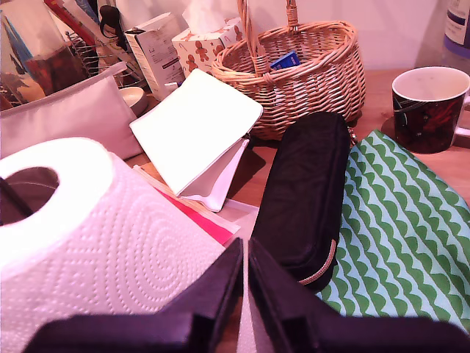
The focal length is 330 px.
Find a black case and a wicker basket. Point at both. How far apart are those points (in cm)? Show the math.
Black case: at (309, 190), depth ≈ 32.9 cm
Wicker basket: at (294, 73), depth ≈ 41.0 cm
Offset in the image plane ≈ 14.1 cm
Depth offset = 41.0 − 32.9 = 8.1 cm
Total distance = √(offset in the image plane² + depth offset²) = √(14.1² + 8.1²) = 16.3 cm
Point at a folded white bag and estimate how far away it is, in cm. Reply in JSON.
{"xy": [195, 128], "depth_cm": 44.5}
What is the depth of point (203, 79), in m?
0.506
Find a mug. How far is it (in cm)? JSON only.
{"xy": [429, 107], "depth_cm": 36.7}
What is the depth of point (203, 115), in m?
0.453
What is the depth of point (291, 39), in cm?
54.5
